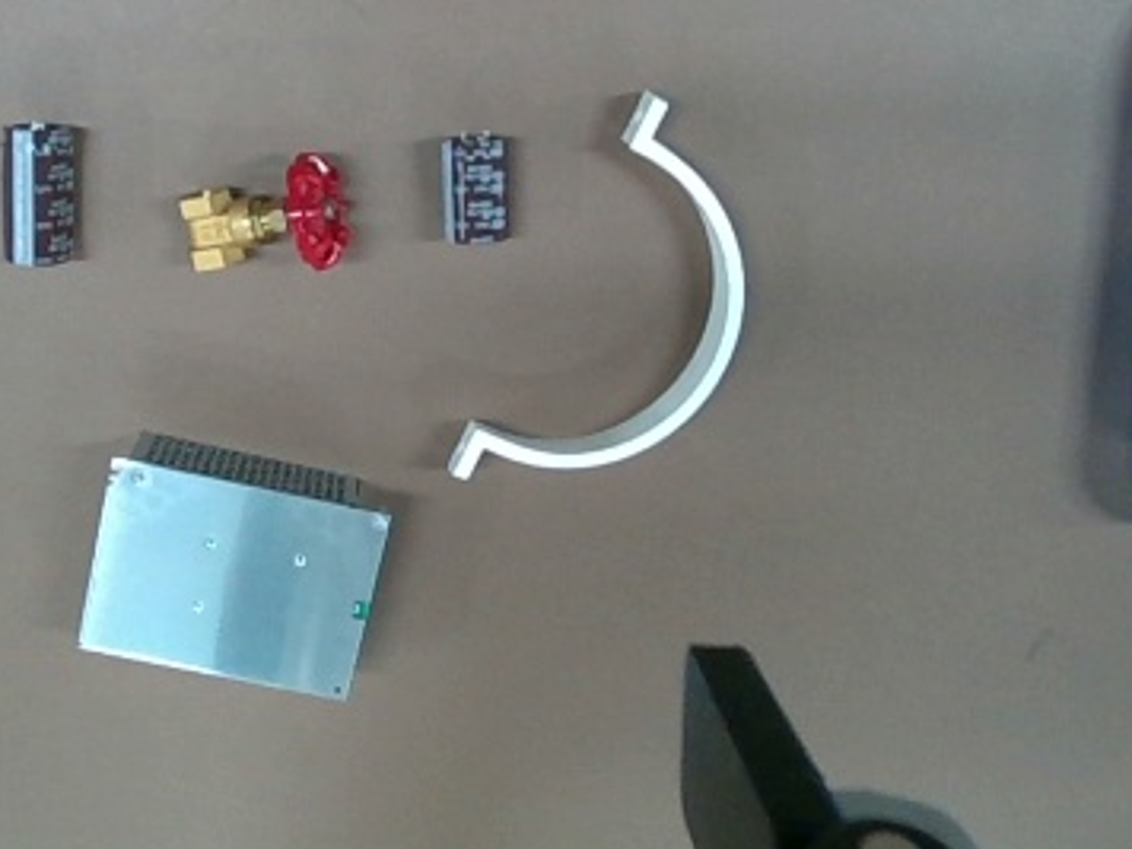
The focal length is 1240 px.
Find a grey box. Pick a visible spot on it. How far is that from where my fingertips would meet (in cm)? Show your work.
Where the fingertips would meet: at (320, 711), depth ≈ 16.4 cm
Grey box: at (236, 564), depth ≈ 56.9 cm
Forward = object depth - fingertip depth = 56.9 - 16.4 = 40.5 cm
Right of the fingertips ≈ -6.4 cm
Down from the fingertips ≈ 8.5 cm
Total distance = √(forward² + right² + down²) = √(40.5² + (-6.4)² + 8.5²) = 41.9 cm
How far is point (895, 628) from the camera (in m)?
0.624
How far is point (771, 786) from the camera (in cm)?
11.7
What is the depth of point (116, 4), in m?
0.556
